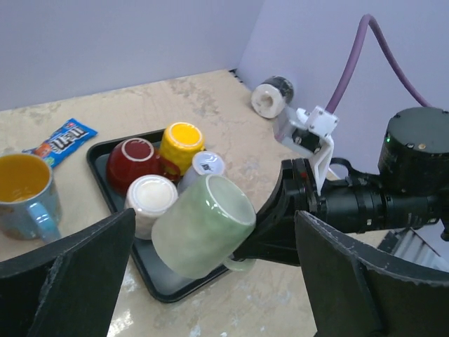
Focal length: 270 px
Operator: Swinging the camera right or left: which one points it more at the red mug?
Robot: Left
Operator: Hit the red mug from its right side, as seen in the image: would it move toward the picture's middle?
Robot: No
